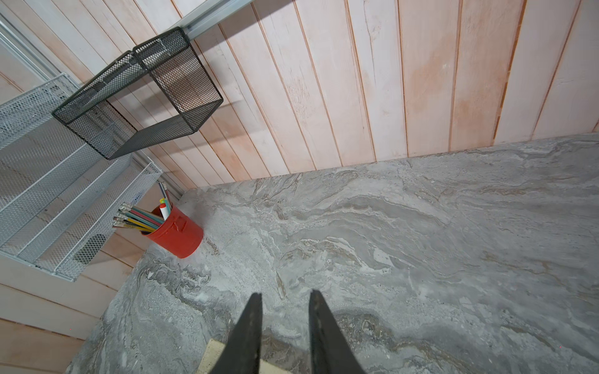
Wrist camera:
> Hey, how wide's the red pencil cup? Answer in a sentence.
The width across the red pencil cup works out to 10.6 cm.
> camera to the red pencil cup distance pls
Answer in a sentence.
The picture puts the red pencil cup at a depth of 52.4 cm.
